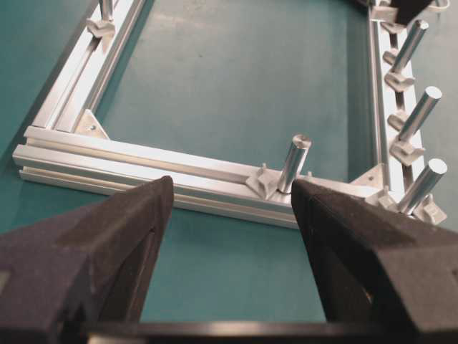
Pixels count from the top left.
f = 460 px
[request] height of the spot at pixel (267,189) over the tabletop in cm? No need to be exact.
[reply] 4
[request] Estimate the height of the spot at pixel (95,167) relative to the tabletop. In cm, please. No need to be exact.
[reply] 3
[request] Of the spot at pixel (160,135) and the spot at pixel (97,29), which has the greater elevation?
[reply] spot at pixel (97,29)
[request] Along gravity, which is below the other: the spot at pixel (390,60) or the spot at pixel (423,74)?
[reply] spot at pixel (423,74)
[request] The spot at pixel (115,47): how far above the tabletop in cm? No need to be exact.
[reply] 2
